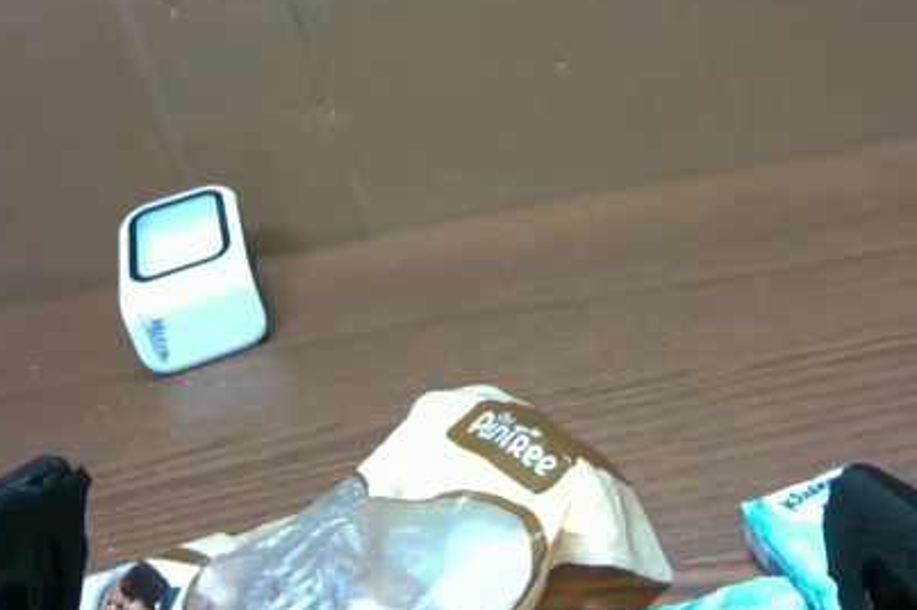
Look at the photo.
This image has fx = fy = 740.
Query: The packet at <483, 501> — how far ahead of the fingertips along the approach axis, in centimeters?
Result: Looks like 15.6 centimeters.
